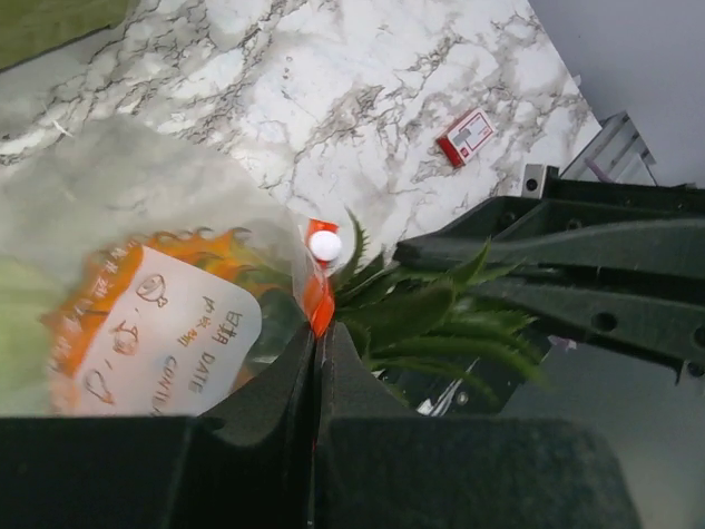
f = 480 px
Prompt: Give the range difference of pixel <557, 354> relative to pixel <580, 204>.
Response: Roughly 34.4 centimetres.

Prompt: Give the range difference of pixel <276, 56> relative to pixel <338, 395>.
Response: Roughly 34.6 centimetres.

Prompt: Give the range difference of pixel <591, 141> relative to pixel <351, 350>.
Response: Roughly 53.7 centimetres.

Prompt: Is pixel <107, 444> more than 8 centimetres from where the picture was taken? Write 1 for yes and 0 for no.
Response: 0

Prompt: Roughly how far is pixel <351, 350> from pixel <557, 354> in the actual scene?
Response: Just about 49.8 centimetres.

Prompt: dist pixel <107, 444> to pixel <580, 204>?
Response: 20.9 centimetres or so.

